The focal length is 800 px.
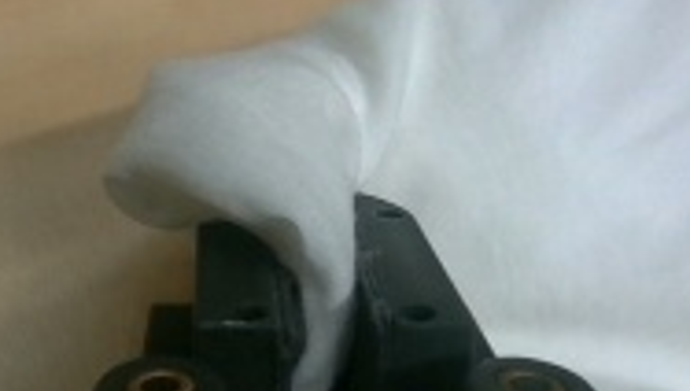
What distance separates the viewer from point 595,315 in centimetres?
13.1

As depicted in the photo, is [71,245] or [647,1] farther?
[647,1]

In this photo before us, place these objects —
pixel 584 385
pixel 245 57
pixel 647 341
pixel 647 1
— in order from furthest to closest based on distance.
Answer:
1. pixel 647 1
2. pixel 647 341
3. pixel 245 57
4. pixel 584 385

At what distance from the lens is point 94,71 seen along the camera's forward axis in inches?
5.22

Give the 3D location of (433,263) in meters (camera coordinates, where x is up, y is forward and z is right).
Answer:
(-0.008, 0.091, 0.009)

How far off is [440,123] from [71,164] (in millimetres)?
62

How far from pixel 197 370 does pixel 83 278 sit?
5.1 centimetres

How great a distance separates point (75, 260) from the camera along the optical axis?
0.118 m

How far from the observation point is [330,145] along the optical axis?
100 millimetres

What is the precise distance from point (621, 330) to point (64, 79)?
9.9 cm

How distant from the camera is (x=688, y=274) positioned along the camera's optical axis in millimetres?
144

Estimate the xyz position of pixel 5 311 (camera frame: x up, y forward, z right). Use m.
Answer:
(-0.017, 0.110, -0.050)

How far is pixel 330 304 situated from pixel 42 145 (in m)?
0.062

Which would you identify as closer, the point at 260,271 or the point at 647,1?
the point at 260,271

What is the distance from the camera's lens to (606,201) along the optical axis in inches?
5.73

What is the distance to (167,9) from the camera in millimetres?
144

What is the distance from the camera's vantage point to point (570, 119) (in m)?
0.152

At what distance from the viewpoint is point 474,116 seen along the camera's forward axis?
14.3 cm

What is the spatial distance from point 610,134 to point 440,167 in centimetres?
3.9

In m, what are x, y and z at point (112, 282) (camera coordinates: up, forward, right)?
(-0.013, 0.118, -0.036)

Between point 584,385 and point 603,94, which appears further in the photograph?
point 603,94

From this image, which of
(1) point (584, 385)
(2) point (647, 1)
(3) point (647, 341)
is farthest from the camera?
(2) point (647, 1)

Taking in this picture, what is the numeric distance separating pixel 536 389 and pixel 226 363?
0.095ft
